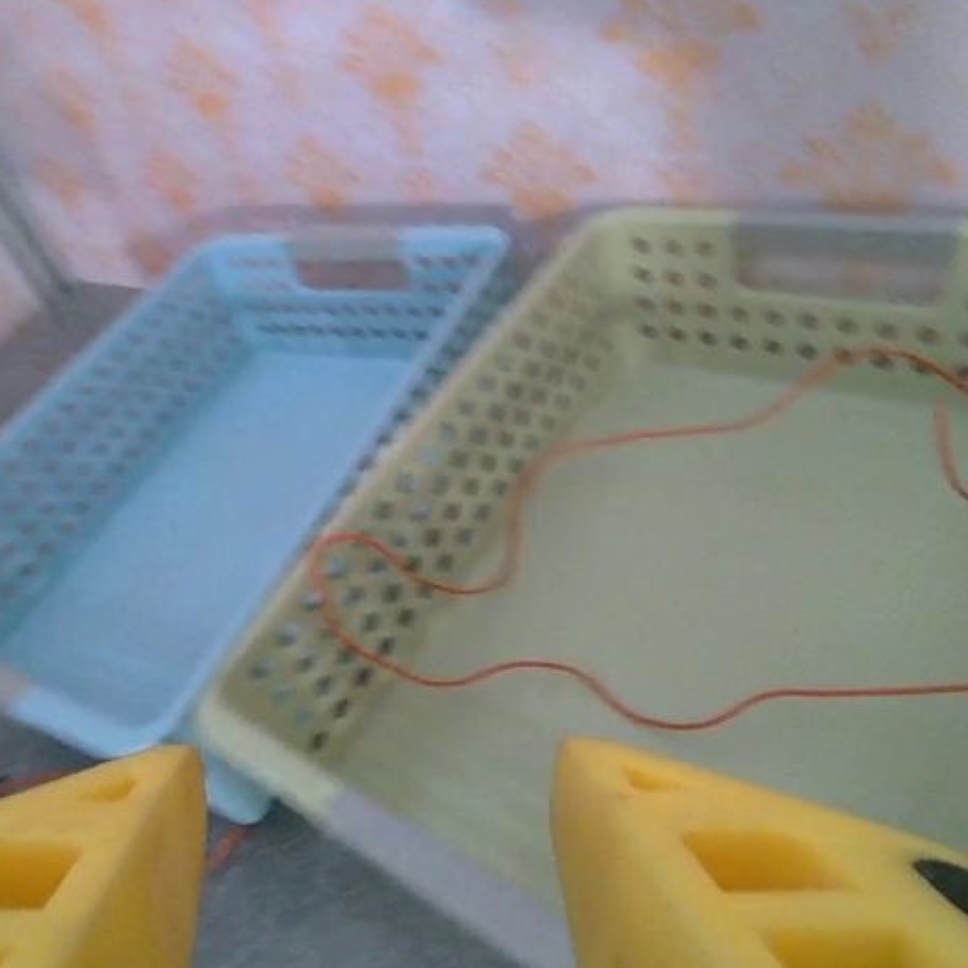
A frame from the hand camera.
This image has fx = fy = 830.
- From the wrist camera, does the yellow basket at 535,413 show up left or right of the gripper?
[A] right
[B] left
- [A] right
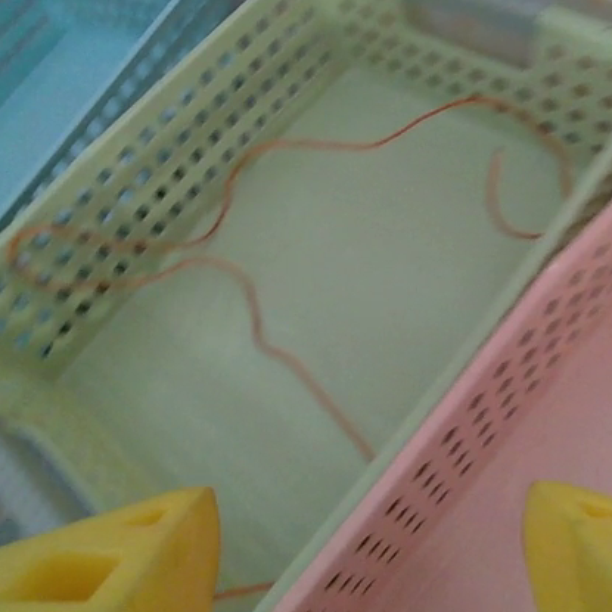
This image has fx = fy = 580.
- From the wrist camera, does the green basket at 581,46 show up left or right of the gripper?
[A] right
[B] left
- [A] right
